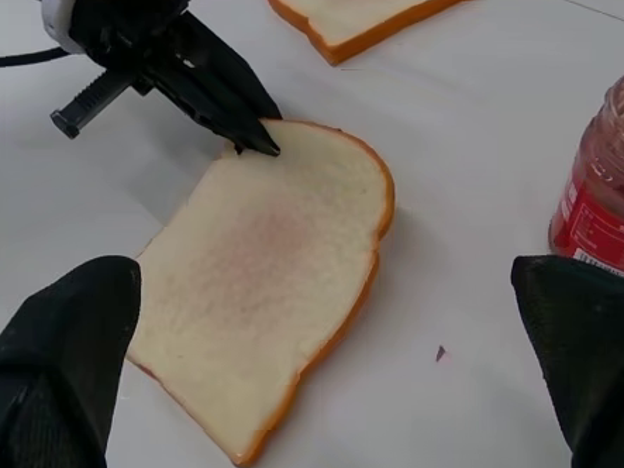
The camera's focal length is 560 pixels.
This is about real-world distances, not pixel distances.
distance from point (433, 243) to point (254, 441) is roughly 0.119 m
Comparing how far point (254, 441) and point (106, 320) are from the camera, the nearer is point (106, 320).
Point (433, 243) is at a depth of 0.260 m.
From the lens, point (441, 389) is about 0.218 m away.
Point (221, 154) has a depth from the camera of 0.285 m.
The scene depth at point (564, 427) is 0.087 m.
Point (147, 198) has a depth from the camera of 0.303 m.
